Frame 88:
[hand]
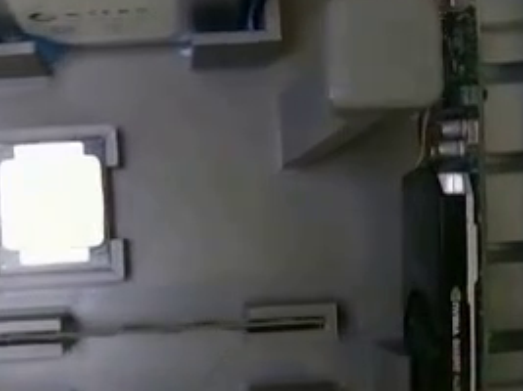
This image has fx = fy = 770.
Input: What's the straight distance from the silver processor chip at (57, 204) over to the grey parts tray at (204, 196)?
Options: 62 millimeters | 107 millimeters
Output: 62 millimeters
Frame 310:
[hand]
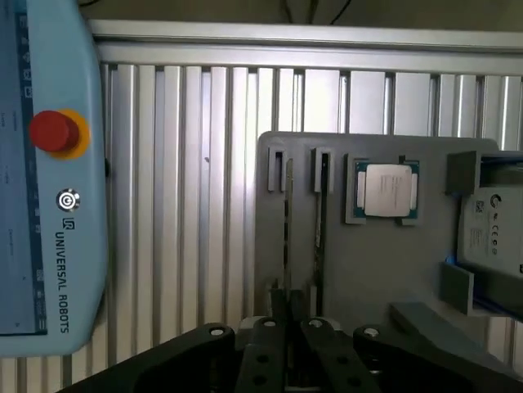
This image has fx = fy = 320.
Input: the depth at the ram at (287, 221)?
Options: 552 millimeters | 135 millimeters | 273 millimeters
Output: 273 millimeters
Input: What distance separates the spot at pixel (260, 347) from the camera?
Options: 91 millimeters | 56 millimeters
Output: 91 millimeters
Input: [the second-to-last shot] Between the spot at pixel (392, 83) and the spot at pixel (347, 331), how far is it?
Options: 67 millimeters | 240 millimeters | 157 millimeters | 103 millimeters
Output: 157 millimeters
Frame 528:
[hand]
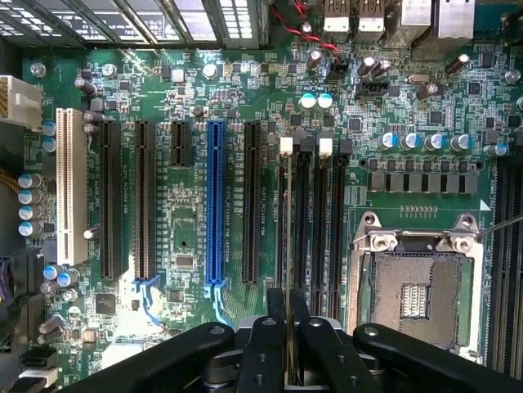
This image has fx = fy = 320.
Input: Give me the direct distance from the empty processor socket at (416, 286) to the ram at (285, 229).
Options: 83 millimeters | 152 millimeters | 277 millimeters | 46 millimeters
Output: 83 millimeters
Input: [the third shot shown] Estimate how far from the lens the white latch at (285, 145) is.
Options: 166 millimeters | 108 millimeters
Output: 166 millimeters
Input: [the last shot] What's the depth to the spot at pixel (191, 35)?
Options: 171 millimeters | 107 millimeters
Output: 171 millimeters
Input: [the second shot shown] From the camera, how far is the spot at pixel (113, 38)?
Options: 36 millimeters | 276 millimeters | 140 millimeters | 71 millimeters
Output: 276 millimeters
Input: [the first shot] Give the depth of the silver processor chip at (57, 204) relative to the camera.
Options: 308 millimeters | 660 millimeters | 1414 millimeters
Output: 308 millimeters
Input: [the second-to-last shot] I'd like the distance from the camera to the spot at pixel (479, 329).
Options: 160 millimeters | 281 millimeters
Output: 281 millimeters
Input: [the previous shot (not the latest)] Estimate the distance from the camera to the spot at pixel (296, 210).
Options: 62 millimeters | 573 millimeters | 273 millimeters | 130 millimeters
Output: 273 millimeters
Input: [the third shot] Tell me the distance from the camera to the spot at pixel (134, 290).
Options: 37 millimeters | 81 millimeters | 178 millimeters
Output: 178 millimeters
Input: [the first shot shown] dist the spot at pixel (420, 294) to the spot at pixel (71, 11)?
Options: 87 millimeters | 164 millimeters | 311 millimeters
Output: 164 millimeters
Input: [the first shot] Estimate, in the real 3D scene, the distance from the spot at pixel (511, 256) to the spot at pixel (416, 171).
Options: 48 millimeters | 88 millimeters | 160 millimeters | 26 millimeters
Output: 88 millimeters
